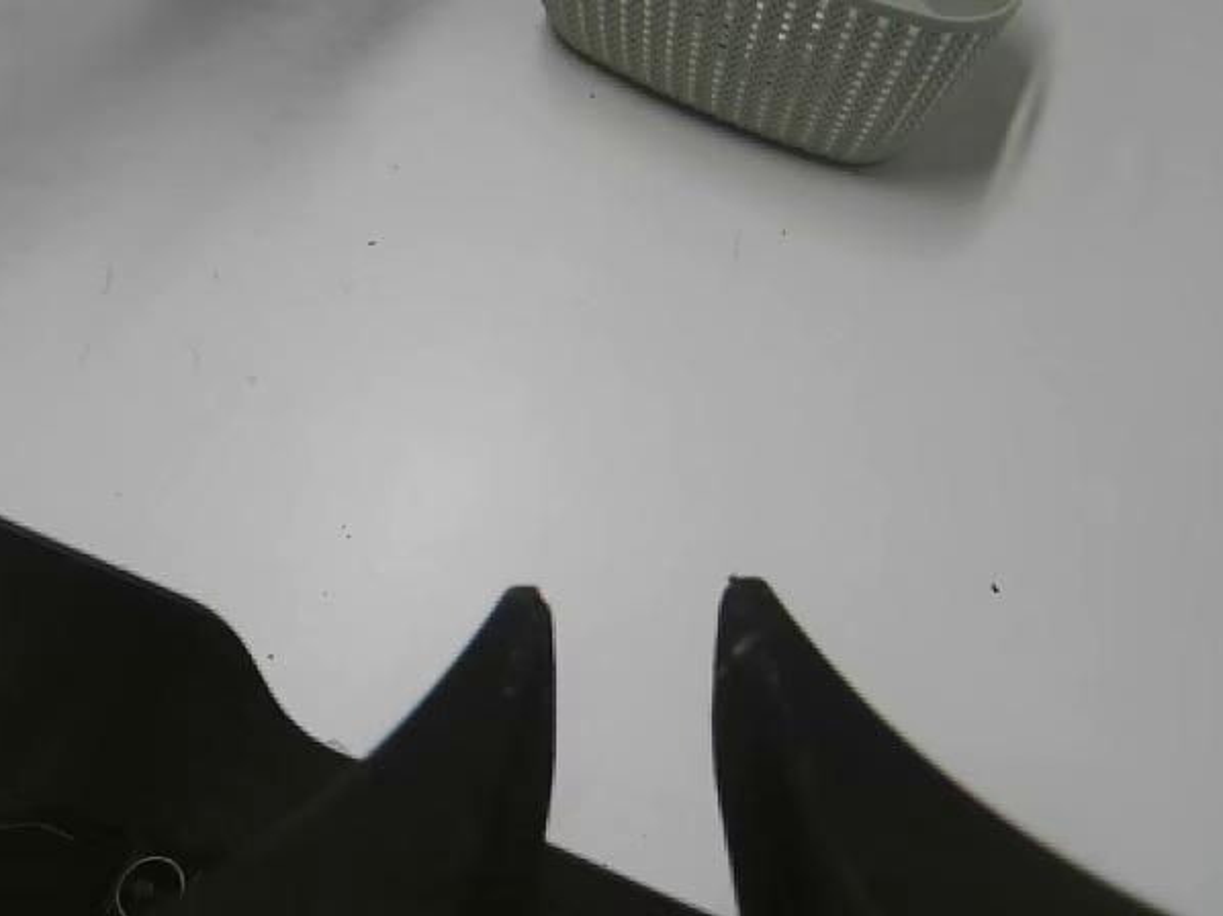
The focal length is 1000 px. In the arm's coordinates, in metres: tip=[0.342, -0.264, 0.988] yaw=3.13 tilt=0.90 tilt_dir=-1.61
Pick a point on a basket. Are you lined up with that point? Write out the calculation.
Basket: at (780, 62)
Spot straight below the gripper: (602, 843)
Error right in the picture ~ 0.065 m
Error up in the picture ~ 0.274 m
Picture right, in the arm's axes = (cos(yaw), sin(yaw)) = (cos(3.13), sin(3.13)) = (-1.000, 0.012)
Picture up, in the arm's axes = (-sin(yaw), cos(yaw)) = (-0.012, -1.000)
Move = error right * picture right + error up * picture up = 0.065 * (-1.000, 0.012) + 0.274 * (-0.012, -1.000) = (-0.068, -0.273) m
New position = tip + move = (0.342, -0.264) + (-0.068, -0.273) = (0.274, -0.537) m
Distance to move = sqrt((-0.068)**2 + (-0.273)**2) = 0.281 m
Lined up (within 0.02 m)? 0.281 >= 0.02, so no
